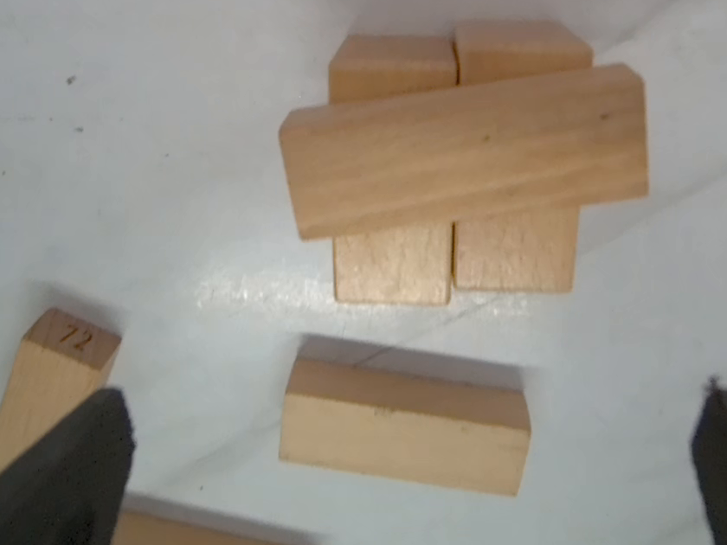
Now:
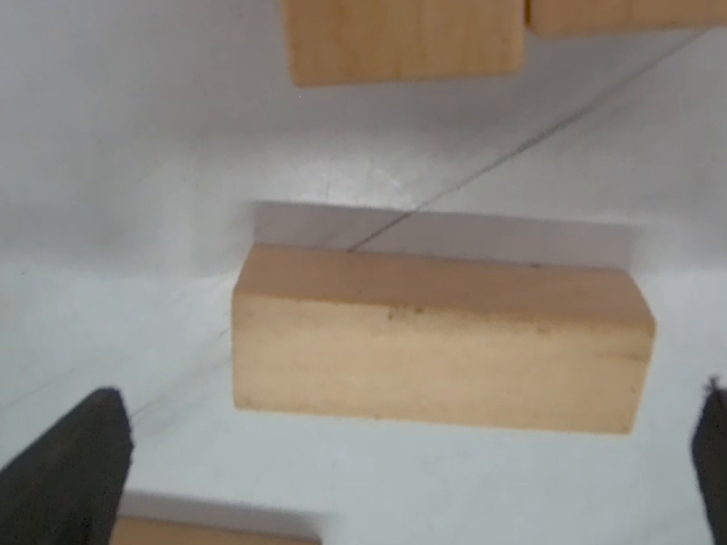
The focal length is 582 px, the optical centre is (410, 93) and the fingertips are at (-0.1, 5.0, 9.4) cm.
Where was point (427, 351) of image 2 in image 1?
[396, 435]
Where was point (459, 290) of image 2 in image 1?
[417, 398]
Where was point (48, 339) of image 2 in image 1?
[163, 404]
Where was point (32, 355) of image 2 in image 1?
[152, 413]
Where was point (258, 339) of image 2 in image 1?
[296, 419]
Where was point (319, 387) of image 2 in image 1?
[331, 452]
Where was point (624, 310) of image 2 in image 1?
[514, 419]
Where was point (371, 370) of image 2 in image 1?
[362, 443]
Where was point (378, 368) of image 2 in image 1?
[366, 442]
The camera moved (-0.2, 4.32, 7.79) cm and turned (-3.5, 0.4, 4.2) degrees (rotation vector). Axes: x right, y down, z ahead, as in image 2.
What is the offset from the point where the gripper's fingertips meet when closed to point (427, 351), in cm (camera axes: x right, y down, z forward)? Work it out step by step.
Match in image 1: (396, 435)
Lens distortion: small, but non-square pixels can throw off triangulation
Depth ≈ 10.4 cm
Right of the camera ≈ 0.3 cm
Down from the camera ≈ 4.3 cm
Offset = (right, down, depth) − fingertips = (0.3, 4.3, 10.4) − (-0.1, 5.0, 9.4) = (0.4, -0.7, 1.0) cm
Would the fingertips close on that exact spot? maybe
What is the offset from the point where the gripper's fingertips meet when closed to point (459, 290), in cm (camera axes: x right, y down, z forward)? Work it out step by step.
Match in image 1: (417, 398)
Lens distortion: small, but non-square pixels can throw off triangulation
Depth ≈ 10.6 cm
Right of the camera ≈ 0.9 cm
Down from the camera ≈ 3.4 cm
Offset = (right, down, depth) − fingertips = (0.9, 3.4, 10.6) − (-0.1, 5.0, 9.4) = (1.0, -1.6, 1.2) cm
Would the fingertips close on that exact spot? no
